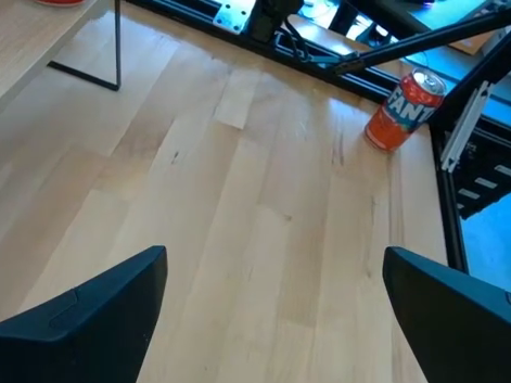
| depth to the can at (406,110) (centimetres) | 50 |
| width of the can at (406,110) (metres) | 0.06 |
